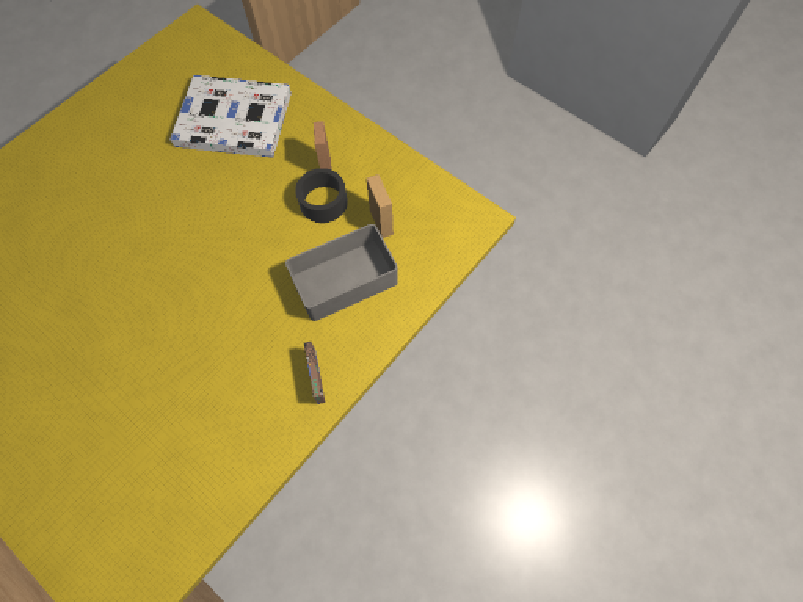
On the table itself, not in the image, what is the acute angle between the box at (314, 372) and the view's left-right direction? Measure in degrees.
Approximately 76°.
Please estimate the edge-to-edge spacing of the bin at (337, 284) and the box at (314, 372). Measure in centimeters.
Approximately 5.7 centimeters.
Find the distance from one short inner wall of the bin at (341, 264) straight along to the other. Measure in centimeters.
Approximately 17.3 centimeters.
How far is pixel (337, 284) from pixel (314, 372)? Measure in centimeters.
Approximately 19.5 centimeters.
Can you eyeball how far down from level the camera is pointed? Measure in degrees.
Approximately 67°.
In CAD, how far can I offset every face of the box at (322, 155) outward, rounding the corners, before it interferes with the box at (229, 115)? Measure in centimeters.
Approximately 10.0 centimeters.
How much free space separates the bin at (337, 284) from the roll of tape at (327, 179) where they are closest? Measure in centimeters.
Approximately 7.6 centimeters.
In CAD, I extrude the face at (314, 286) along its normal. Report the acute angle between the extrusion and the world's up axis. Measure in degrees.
Approximately 0°.
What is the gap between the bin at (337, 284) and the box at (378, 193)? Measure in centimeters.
Approximately 1.2 centimeters.
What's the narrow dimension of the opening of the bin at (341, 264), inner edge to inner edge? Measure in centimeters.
Approximately 10.1 centimeters.
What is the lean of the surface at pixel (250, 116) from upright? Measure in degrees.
Approximately 90°.
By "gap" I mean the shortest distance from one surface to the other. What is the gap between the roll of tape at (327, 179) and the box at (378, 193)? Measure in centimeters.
Approximately 4.8 centimeters.
